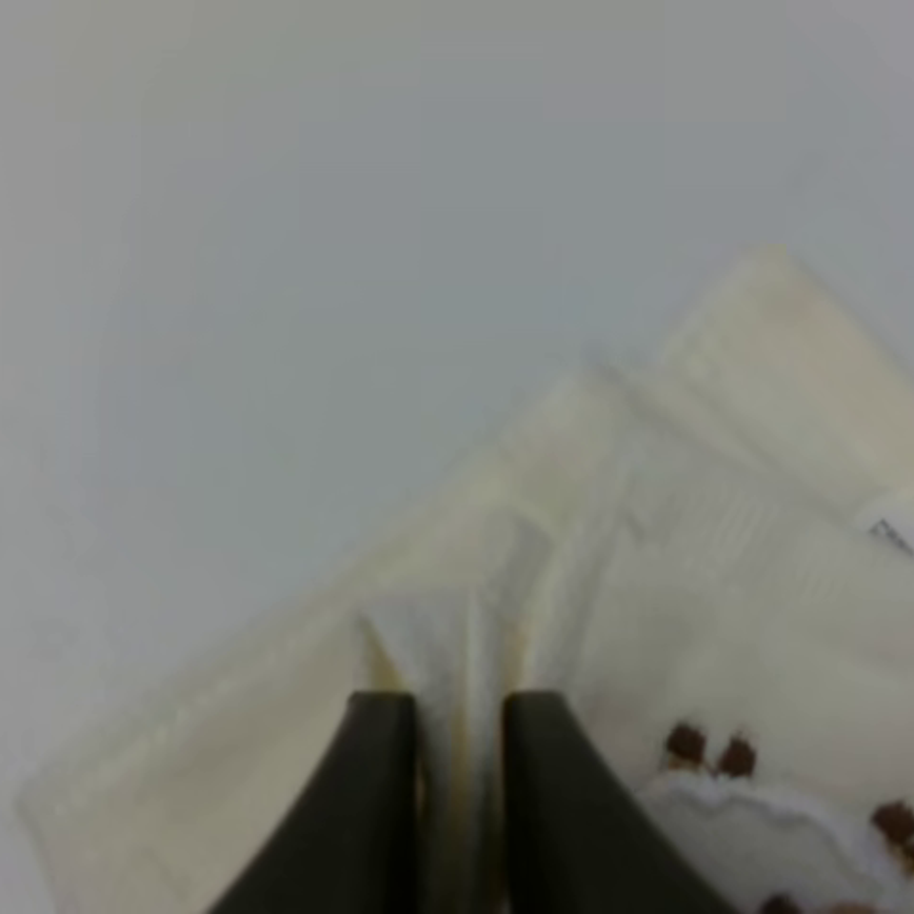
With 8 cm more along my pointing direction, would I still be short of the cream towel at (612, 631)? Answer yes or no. No.
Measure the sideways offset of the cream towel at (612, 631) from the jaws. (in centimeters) Should be 2.5 cm to the right.
